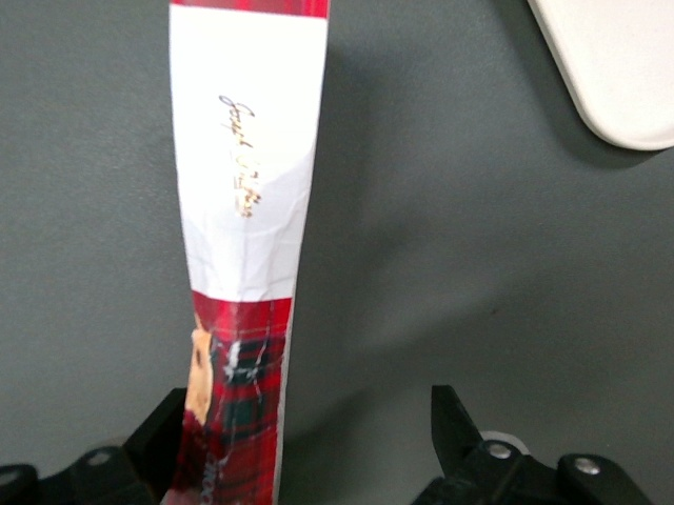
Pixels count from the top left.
Can you tell how far point <353, 148> is from the camera? Report lengths in centimeters. Answer in JSON. -> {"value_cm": 18.6}
Looking at this photo, what's the depth of the cream tray? Report lengths in centimeters. Answer in JSON. -> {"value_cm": 17.9}
distance from point <428, 331> to point <650, 112>? Report lengths in centimeters. Answer in JSON. -> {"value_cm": 14.2}
